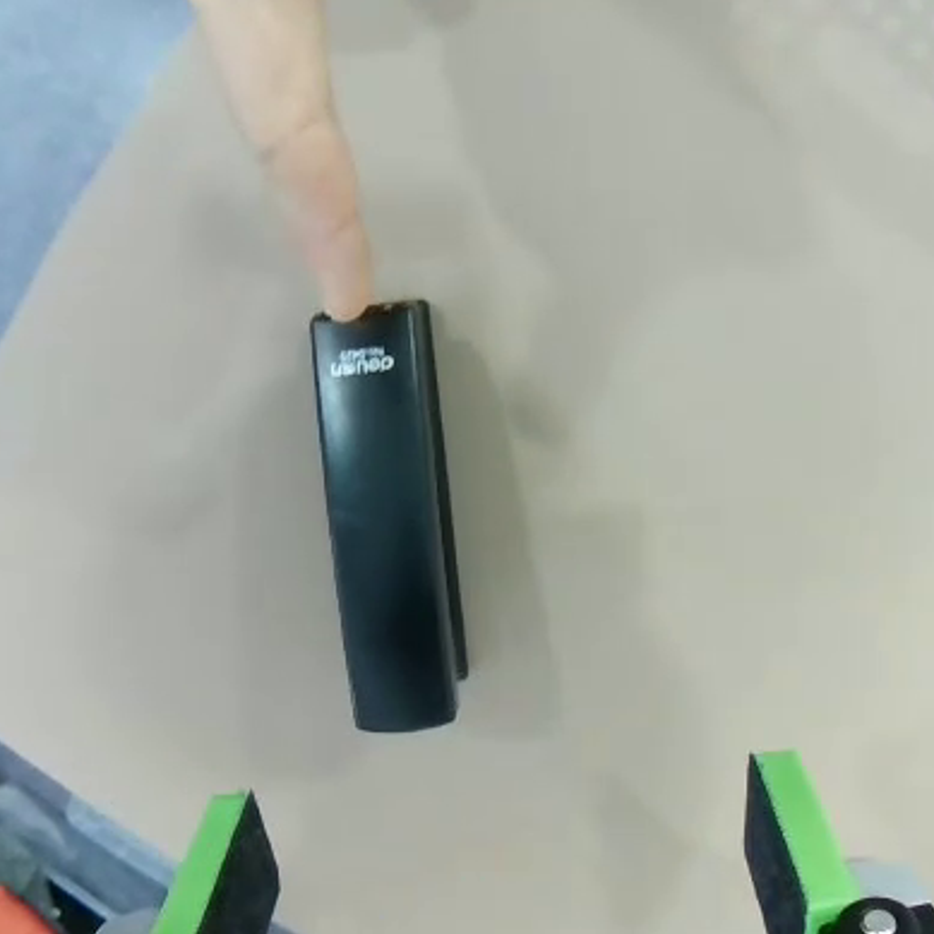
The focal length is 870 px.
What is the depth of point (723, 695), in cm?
28.0
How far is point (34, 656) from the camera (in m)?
0.292
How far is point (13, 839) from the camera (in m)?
1.295
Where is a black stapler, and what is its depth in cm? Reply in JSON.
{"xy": [378, 380], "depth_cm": 21.8}
